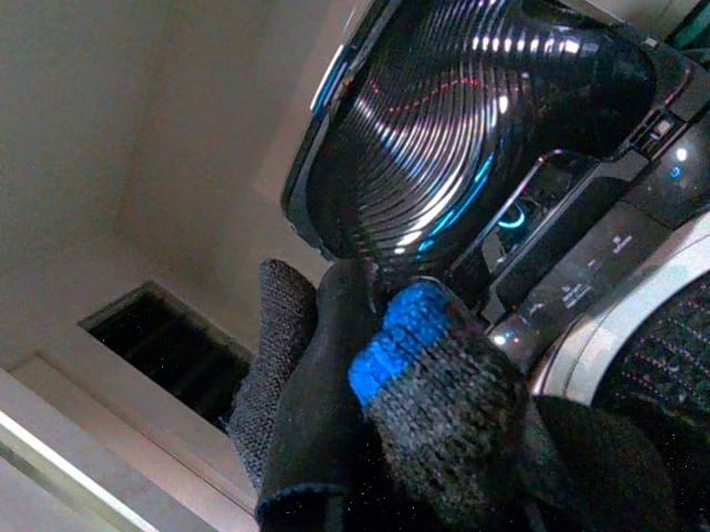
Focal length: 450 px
The point at x=412, y=239 closer than the point at x=655, y=157? Reply YES or NO.
=> NO
Which of the point at x=482, y=105 and the point at x=332, y=141 is at the front, depth-wise?
=> point at x=482, y=105
Do you think the point at x=286, y=269 or the point at x=636, y=202 is closer to the camera?
=> point at x=286, y=269
Please compute the straight-line distance between the point at x=636, y=202 and the point at x=286, y=269. Give it in cm. A rough figure will do.
=> 48
What is the distance between the camera and the point at x=618, y=85 in cm? A rough figure will do.
=> 44
Distance of the point at x=332, y=141 relative to the point at x=412, y=239 in cm? A rough figure will do.
=> 22
